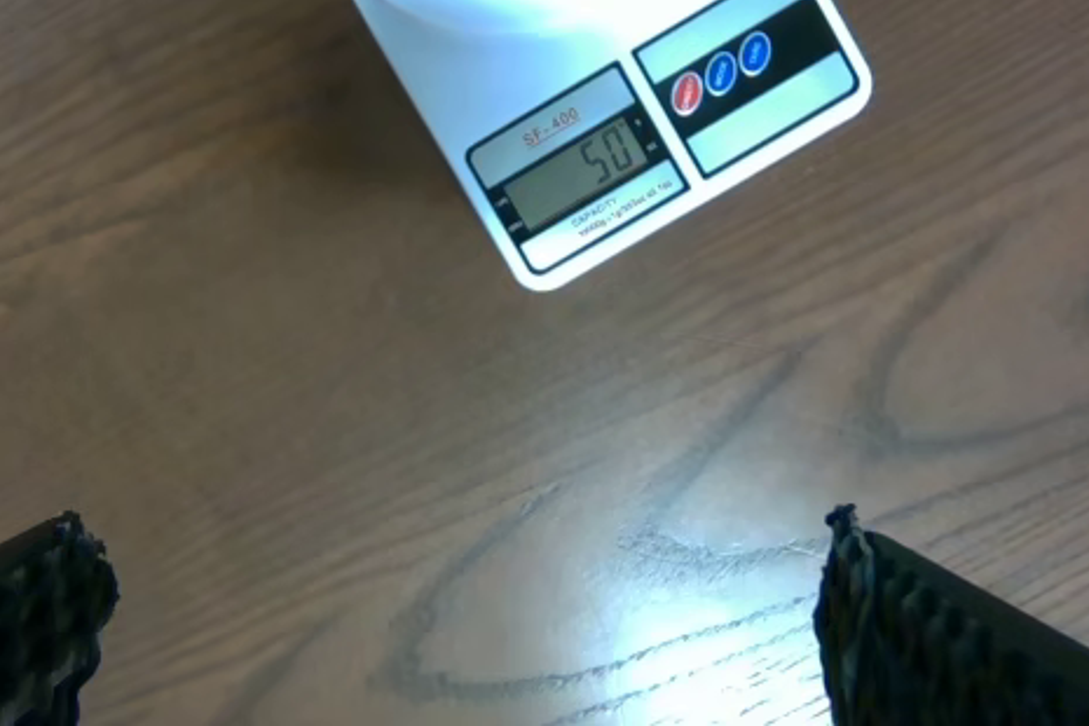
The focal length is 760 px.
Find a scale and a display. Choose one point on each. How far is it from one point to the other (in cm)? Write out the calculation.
Scale: pixel (621, 50), depth ~ 28.1 cm
Display: pixel (600, 160), depth ~ 28.4 cm
Gap in the image plane ~ 4.1 cm
Depth gap = 28.4 - 28.1 = 0.3 cm
Straight-line distance = sqrt(gap in the image plane**2 + depth gap**2) = sqrt(4.1**2 + 0.3**2) = 4.1 cm
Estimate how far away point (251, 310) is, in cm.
31.4
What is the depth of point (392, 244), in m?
0.309
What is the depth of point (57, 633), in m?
0.088
